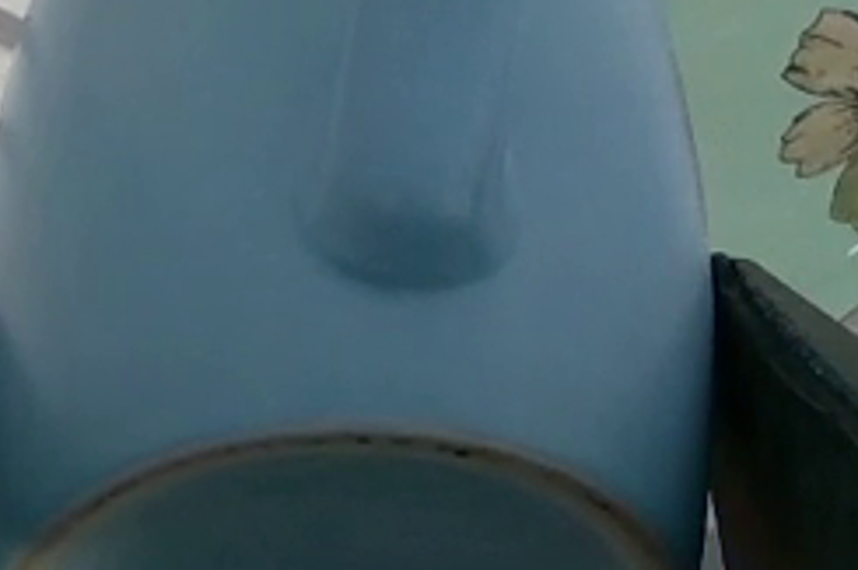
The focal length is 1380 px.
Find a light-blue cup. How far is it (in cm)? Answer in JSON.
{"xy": [337, 309], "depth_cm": 10.0}
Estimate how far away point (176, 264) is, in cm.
10.3
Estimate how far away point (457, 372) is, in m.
0.10
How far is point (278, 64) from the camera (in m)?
0.11
